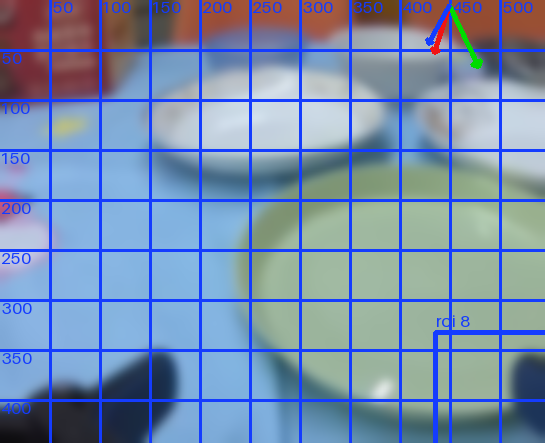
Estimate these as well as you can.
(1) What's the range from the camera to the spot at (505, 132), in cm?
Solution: 40.2
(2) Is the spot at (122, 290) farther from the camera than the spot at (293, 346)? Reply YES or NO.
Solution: YES
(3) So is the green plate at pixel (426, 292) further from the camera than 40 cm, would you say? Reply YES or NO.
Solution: NO
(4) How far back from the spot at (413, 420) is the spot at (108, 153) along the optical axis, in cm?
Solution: 21.8
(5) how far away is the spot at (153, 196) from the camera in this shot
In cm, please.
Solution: 33.9
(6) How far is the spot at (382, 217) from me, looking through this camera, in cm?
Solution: 30.2
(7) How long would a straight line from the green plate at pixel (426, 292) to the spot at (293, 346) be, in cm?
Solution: 7.3
